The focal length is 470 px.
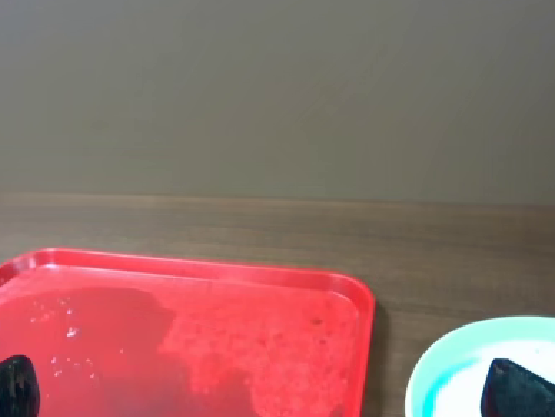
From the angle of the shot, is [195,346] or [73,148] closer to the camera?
[195,346]

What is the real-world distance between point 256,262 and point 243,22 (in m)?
0.297

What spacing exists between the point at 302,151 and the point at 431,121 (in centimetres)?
16.5

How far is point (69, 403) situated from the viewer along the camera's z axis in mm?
333

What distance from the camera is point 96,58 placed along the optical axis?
2.079 ft

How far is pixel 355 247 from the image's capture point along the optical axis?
0.520 m

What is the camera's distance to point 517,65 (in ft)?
1.725

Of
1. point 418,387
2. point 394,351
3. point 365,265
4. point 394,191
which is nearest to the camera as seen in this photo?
point 418,387

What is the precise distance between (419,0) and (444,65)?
0.253ft

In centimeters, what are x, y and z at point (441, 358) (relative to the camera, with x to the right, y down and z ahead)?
(11.5, 10.6, 32.9)

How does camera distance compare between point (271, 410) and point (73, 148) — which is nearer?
point (271, 410)

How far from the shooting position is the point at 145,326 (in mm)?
411

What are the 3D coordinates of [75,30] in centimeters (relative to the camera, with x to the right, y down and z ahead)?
(-27.8, -24.4, 62.4)

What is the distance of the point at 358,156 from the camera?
2.004ft

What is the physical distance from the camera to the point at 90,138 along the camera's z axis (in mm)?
691

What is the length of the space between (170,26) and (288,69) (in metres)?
0.163

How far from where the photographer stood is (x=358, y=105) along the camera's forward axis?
22.95 inches

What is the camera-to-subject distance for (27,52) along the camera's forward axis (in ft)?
2.147

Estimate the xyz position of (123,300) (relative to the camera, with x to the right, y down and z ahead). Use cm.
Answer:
(-15.1, 9.0, 45.1)

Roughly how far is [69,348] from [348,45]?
1.449 feet

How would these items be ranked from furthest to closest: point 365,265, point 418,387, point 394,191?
point 394,191
point 365,265
point 418,387

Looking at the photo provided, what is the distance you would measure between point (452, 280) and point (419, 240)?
0.083 m
